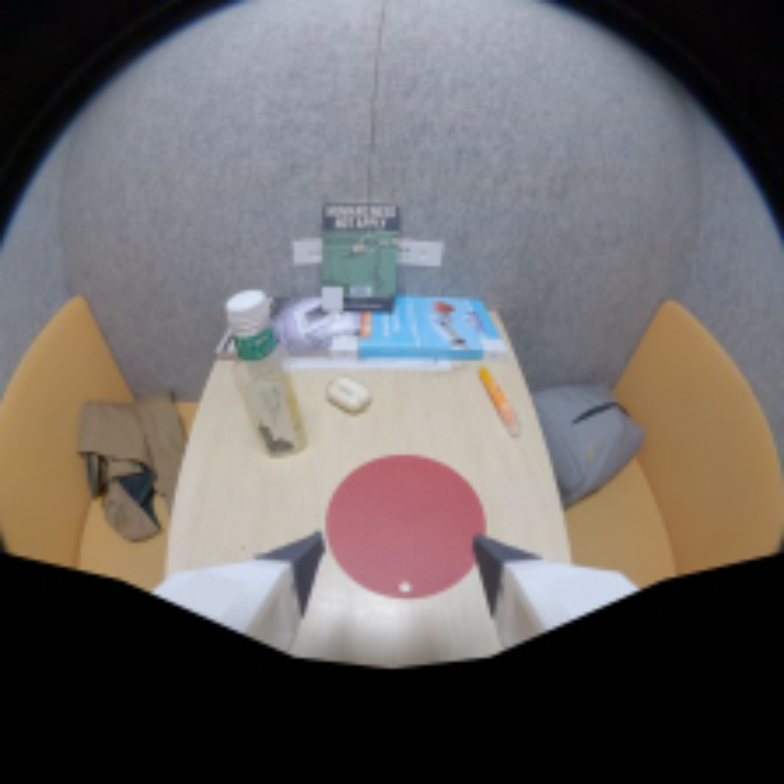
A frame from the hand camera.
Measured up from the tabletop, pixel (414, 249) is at 0.131m.
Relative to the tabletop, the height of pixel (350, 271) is 0.102m.
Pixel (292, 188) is 0.260m above the tabletop.
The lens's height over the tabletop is 0.316m.
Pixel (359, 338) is 0.023m above the tabletop.
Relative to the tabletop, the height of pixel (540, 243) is 0.182m.
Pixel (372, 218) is 0.196m above the tabletop.
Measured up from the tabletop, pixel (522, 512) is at 0.000m.
